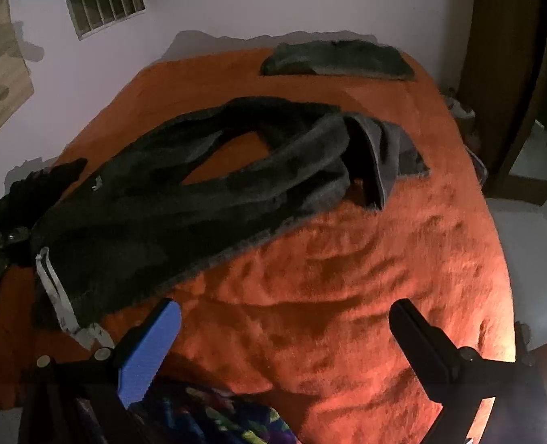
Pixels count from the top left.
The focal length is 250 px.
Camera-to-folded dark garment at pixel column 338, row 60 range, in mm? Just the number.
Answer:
774
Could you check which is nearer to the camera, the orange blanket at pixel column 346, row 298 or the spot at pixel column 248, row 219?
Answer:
orange blanket at pixel column 346, row 298
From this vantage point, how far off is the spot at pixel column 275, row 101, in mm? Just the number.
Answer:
548
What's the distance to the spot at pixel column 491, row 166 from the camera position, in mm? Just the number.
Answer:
791
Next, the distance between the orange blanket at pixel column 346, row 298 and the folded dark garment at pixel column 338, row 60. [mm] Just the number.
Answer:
863
